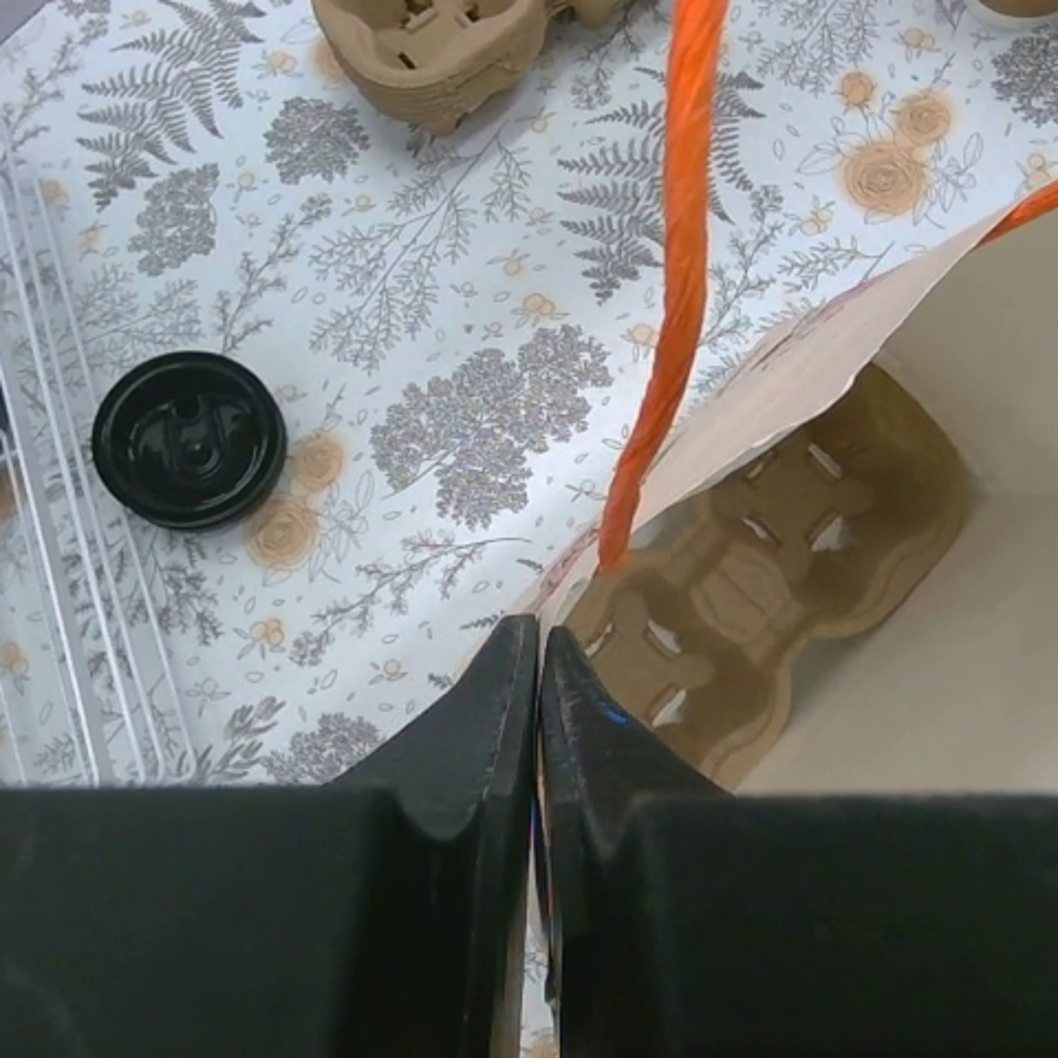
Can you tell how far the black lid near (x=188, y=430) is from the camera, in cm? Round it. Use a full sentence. From the lens, the black lid near (x=188, y=430) is about 44 centimeters away.
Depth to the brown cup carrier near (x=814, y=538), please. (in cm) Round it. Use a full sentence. Relative to the camera, the brown cup carrier near (x=814, y=538) sits at a depth of 39 centimeters.
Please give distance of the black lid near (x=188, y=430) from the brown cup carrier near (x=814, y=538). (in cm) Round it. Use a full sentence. The 3D distance between the black lid near (x=188, y=430) and the brown cup carrier near (x=814, y=538) comes to 31 centimeters.
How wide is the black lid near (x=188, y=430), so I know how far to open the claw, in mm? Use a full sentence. Width-wise, the black lid near (x=188, y=430) comes in at 92 millimeters.
